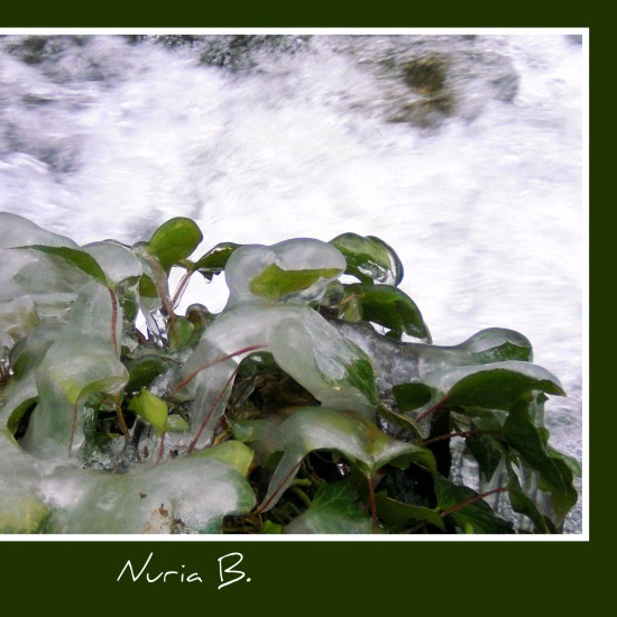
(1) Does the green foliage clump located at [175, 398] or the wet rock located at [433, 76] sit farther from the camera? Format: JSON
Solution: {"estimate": "wet rock"}
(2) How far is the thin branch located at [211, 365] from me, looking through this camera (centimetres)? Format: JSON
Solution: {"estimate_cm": 61.8}
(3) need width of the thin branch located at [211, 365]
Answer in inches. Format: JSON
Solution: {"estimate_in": 0.1}
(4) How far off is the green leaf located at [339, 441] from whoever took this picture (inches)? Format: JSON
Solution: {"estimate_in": 23.2}
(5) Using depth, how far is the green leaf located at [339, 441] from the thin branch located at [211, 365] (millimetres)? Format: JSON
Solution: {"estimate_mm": 67}
